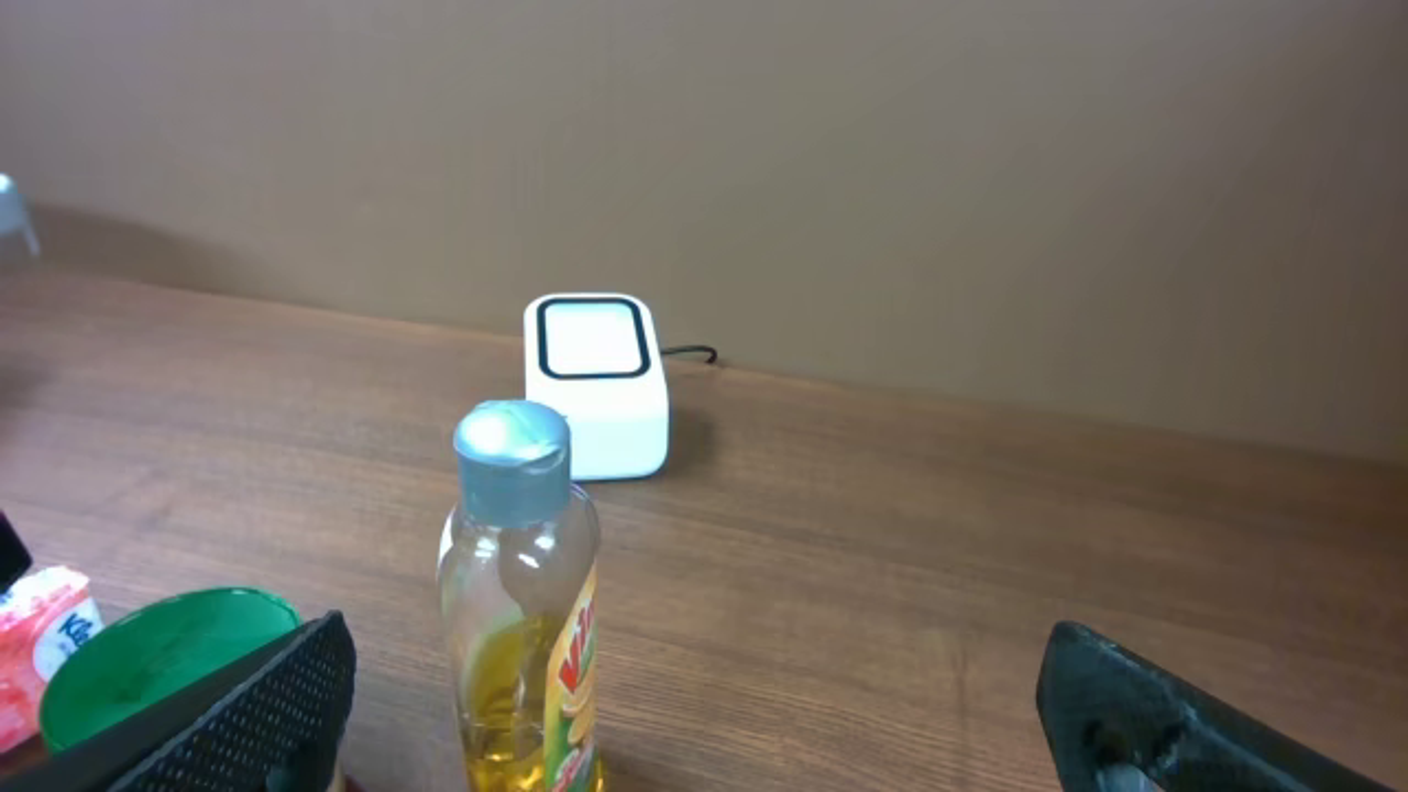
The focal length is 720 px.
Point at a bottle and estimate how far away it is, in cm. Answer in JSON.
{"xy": [520, 559], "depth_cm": 19.7}
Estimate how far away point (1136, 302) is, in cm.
55.2
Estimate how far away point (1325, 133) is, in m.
0.480
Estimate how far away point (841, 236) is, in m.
0.579
